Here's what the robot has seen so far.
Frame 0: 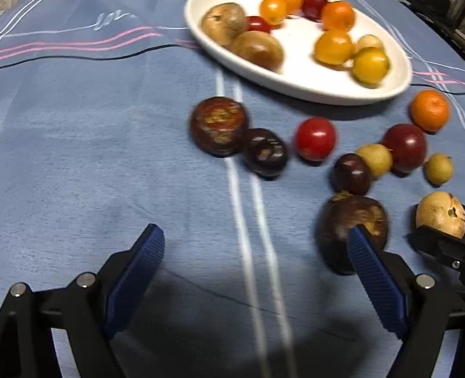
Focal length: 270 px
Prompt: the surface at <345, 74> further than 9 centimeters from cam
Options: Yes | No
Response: Yes

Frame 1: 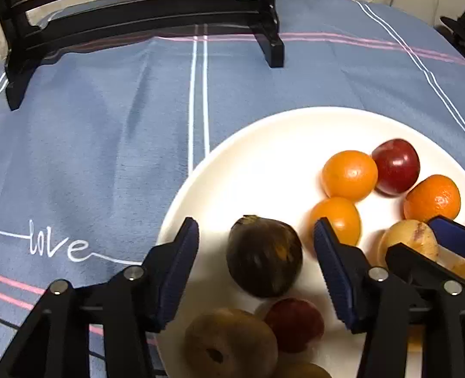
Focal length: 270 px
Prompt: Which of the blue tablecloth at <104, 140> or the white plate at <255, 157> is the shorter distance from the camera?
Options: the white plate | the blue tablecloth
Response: the white plate

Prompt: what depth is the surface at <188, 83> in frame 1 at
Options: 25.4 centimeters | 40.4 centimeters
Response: 25.4 centimeters

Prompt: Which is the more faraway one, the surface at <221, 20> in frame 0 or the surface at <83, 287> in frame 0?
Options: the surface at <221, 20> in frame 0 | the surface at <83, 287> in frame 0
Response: the surface at <221, 20> in frame 0

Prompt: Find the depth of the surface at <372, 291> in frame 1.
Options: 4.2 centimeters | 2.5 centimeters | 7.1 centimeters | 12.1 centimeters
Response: 7.1 centimeters

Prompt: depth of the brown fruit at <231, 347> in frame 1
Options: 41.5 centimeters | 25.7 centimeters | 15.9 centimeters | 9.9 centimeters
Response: 9.9 centimeters

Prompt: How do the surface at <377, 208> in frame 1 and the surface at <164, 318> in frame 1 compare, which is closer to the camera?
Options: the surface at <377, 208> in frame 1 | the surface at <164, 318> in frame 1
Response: the surface at <164, 318> in frame 1

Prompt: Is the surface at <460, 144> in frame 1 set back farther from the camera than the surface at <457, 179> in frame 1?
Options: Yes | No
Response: Yes

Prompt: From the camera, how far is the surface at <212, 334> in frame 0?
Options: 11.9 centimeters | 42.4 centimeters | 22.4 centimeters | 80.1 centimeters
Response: 11.9 centimeters

